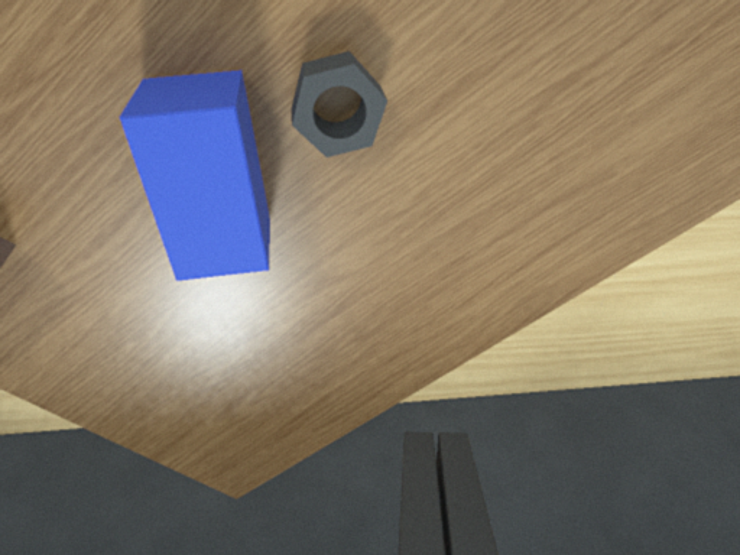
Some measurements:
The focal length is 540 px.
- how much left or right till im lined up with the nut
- left: 2.6 cm
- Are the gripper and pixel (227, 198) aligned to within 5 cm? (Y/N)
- N
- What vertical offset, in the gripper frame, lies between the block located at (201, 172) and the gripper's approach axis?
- up: 1.2 cm
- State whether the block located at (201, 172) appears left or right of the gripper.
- left
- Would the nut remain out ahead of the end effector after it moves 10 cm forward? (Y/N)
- Y
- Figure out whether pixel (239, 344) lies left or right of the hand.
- left
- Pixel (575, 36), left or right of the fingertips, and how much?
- right: 8.0 cm
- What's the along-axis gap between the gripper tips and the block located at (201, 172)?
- 14.1 cm
